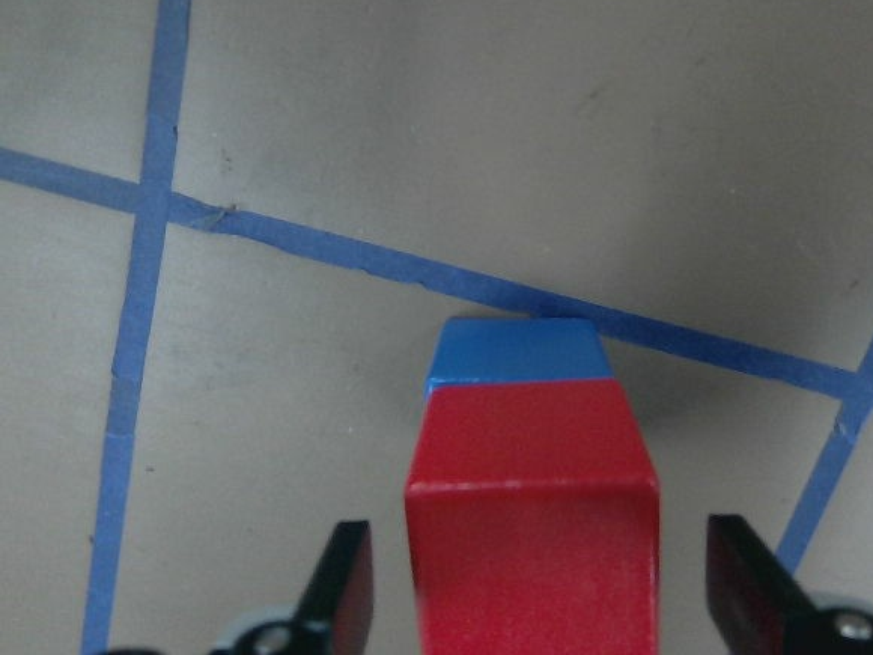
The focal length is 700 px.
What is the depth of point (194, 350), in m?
0.23
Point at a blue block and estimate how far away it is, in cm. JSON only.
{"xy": [479, 350], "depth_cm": 20.0}
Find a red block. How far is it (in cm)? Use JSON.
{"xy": [533, 488], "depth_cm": 13.4}
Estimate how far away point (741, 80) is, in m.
0.20
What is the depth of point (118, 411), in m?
0.24
